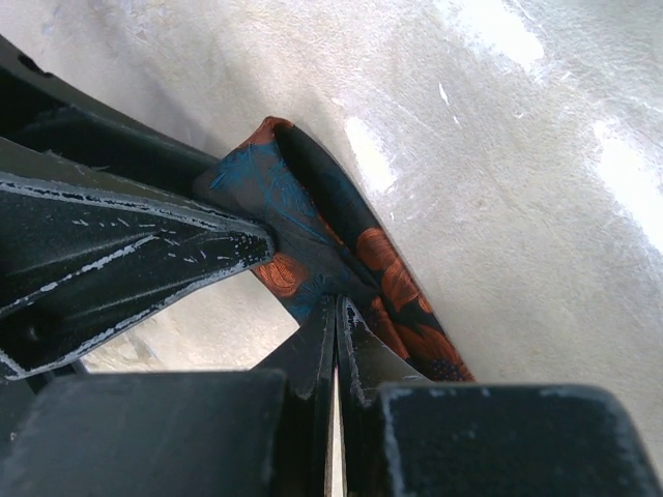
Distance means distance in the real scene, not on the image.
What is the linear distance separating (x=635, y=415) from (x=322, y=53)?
15.6 centimetres

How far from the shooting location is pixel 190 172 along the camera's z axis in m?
0.142

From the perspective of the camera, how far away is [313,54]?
0.142m

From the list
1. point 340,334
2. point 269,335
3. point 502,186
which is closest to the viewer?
point 340,334

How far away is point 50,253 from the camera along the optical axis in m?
0.108

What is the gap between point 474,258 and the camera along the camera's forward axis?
135mm

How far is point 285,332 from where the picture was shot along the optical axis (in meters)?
0.175

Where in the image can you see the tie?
(394, 280)

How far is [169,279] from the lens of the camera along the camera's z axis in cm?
12.7

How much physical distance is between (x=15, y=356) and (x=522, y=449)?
0.133 metres

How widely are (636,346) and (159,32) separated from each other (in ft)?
0.683

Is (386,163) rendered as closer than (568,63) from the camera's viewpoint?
No

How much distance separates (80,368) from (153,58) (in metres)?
0.184

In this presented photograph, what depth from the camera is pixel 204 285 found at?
13.2 centimetres

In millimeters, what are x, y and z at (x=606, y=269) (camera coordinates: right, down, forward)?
(79, 4, 120)

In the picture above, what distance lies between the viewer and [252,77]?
0.505 ft

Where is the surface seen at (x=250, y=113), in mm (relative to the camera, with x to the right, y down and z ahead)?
(-35, -55, 158)

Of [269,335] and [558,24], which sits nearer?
[558,24]
